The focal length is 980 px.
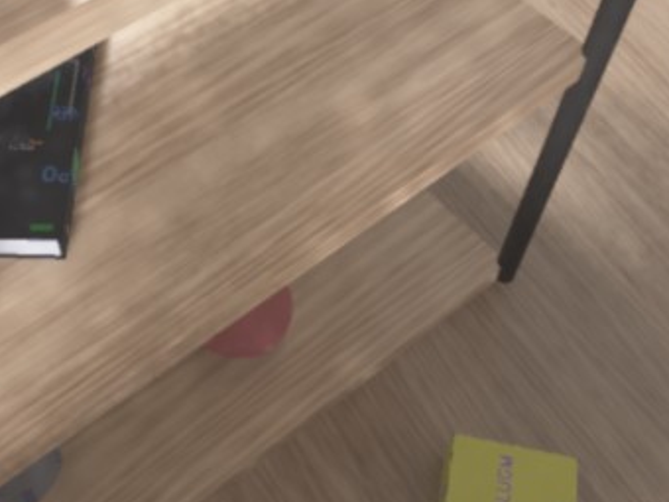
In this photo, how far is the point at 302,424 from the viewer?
61.4 centimetres

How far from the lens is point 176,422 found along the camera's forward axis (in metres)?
0.601

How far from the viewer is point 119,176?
0.463 metres

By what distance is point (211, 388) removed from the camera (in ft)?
2.022

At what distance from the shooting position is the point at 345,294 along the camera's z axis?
2.186 feet

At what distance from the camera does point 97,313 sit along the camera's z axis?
418mm

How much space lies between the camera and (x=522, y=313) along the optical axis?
68.7 centimetres

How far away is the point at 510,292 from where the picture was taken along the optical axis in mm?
697
